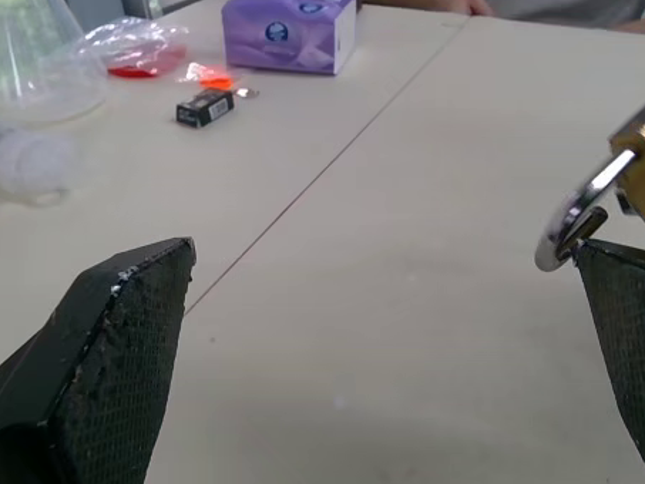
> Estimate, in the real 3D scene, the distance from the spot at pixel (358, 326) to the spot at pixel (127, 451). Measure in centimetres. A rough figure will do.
22 centimetres
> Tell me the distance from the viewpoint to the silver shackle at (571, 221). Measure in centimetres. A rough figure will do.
11 centimetres
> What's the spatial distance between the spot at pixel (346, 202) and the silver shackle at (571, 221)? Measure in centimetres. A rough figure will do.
27 centimetres
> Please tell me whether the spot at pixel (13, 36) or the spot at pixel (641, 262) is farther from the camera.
The spot at pixel (13, 36)
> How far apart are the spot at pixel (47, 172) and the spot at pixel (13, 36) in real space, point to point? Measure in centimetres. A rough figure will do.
14 centimetres
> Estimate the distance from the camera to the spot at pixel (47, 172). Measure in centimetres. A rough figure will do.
40 centimetres
